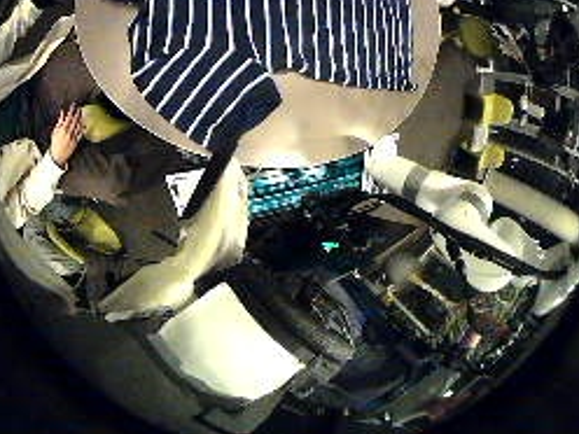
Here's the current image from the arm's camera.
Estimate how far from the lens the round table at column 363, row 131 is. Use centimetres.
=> 31 centimeters
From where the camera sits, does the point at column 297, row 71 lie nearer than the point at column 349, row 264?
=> yep
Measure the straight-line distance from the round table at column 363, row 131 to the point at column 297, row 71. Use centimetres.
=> 19 centimeters
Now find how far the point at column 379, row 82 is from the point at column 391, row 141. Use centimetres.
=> 21 centimeters
